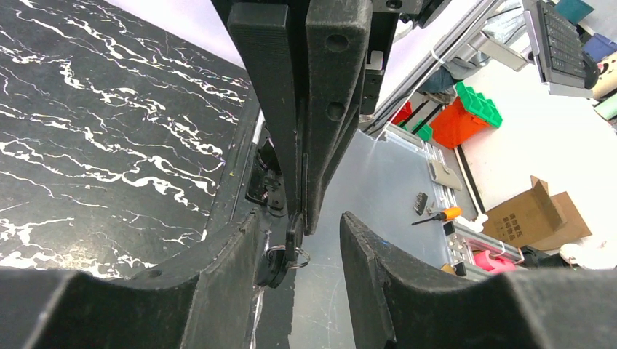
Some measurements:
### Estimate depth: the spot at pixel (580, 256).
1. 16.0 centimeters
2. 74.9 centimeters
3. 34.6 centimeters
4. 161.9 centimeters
2

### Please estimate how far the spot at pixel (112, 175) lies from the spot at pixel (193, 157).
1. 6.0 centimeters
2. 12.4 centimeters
2

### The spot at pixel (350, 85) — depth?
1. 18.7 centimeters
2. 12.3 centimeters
2

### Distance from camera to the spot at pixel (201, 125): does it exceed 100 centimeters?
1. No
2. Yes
1

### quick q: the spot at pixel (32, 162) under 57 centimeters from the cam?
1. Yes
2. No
1

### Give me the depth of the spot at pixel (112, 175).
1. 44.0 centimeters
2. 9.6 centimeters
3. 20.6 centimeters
1

